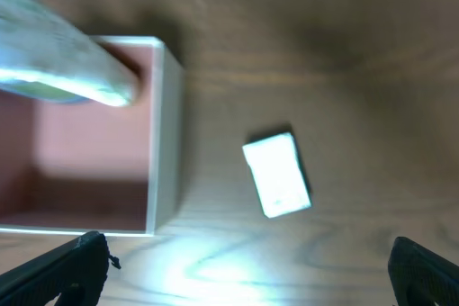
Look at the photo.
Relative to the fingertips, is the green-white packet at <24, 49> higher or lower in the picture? higher
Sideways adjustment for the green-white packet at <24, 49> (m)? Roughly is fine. left 0.15 meters
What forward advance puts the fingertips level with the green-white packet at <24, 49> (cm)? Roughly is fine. 14 centimeters
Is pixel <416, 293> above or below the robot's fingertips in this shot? below
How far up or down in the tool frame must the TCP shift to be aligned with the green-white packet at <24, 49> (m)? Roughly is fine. up 0.05 meters
